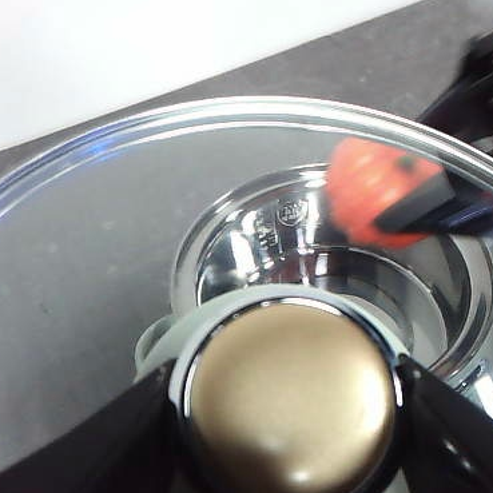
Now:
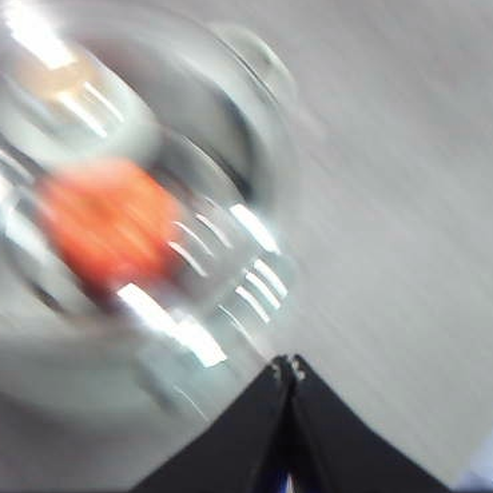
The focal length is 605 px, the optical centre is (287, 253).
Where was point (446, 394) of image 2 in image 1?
out of view
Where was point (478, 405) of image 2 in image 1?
out of view
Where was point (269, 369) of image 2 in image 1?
on the gripper
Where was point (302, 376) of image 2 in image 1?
on the gripper
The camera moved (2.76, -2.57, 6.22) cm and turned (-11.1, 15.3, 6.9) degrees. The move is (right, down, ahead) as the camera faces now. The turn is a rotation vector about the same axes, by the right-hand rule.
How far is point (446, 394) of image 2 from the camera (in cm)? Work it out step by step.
Same point in image 1: out of view, so can't triangulate
Depth ≈ 46.8 cm
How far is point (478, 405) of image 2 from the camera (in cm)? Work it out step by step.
Same point in image 1: out of view, so can't triangulate
Depth ≈ 46.6 cm
